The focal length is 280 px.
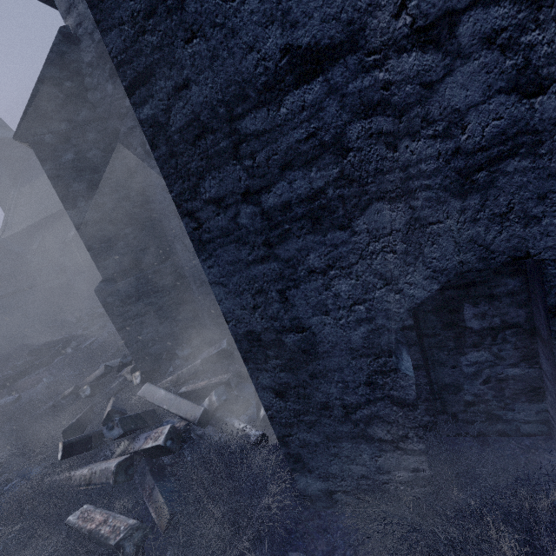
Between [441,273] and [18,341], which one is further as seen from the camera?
[18,341]

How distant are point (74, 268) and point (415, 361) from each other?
26.4 metres

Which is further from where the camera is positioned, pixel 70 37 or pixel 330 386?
pixel 70 37

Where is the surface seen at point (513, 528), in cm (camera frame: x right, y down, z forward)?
(140, 149, 165)

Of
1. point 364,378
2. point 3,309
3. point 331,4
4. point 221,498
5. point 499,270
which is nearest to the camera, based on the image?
point 331,4

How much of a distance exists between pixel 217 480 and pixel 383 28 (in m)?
3.50

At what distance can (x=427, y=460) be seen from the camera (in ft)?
7.13

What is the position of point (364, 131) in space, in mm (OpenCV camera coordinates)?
(429, -726, 1379)

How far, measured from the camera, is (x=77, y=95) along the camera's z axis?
4.34 meters

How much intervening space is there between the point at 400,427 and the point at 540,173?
1.69 metres

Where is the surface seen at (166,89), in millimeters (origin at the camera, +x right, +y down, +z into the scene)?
(-637, -1078, 1586)

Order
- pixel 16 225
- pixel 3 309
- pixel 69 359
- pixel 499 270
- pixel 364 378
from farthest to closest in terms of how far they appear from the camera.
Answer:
1. pixel 16 225
2. pixel 3 309
3. pixel 69 359
4. pixel 499 270
5. pixel 364 378

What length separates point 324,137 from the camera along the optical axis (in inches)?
56.7

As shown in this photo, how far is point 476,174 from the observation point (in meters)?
1.31

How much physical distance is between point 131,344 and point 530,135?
225 inches

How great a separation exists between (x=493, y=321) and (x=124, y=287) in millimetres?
5191

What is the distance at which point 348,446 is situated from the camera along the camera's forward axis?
212cm

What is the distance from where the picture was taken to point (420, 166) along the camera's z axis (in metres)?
1.36

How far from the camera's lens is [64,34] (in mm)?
4137

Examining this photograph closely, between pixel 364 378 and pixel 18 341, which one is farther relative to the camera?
pixel 18 341

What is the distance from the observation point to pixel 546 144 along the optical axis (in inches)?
47.3

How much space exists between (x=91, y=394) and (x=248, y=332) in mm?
5170

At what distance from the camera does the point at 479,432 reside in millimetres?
2602
